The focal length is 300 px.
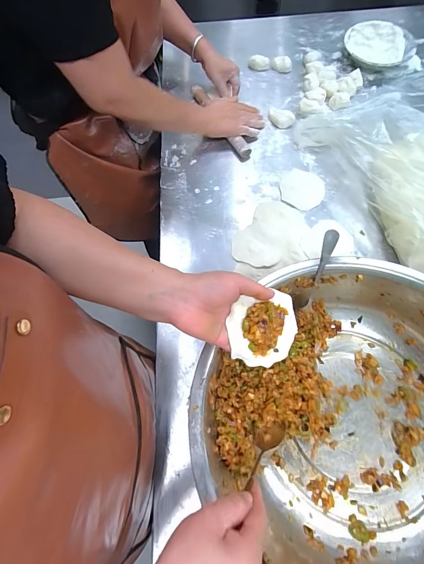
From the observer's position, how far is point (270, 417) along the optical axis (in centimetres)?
43.8

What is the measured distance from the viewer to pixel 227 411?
41.4cm

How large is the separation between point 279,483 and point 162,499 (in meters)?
0.162

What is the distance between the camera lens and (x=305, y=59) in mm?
707

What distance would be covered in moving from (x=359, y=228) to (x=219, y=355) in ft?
1.210

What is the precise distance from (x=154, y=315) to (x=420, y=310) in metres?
0.352

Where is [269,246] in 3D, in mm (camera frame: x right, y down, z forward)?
(107, -69, 540)

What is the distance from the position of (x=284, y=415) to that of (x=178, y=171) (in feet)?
1.604

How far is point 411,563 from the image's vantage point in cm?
36.0

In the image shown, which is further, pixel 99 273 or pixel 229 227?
pixel 229 227

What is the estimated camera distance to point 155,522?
1.496ft

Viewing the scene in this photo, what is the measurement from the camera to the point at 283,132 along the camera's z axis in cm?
63.8

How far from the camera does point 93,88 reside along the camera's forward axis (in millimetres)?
398

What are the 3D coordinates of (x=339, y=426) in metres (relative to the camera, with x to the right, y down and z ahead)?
(0.175, 0.192, 0.435)

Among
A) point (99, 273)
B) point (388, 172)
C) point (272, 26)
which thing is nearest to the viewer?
point (99, 273)

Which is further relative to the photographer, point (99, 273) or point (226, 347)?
point (226, 347)

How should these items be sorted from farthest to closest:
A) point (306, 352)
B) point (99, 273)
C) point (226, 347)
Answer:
point (306, 352)
point (226, 347)
point (99, 273)

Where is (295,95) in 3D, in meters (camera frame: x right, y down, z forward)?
(0.209, -0.468, 0.671)

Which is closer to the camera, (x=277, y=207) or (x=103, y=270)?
(x=103, y=270)

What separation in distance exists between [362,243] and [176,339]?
38.5 centimetres

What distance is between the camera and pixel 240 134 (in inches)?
23.77

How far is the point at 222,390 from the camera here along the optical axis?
1.390 feet

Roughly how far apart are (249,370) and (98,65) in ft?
1.536
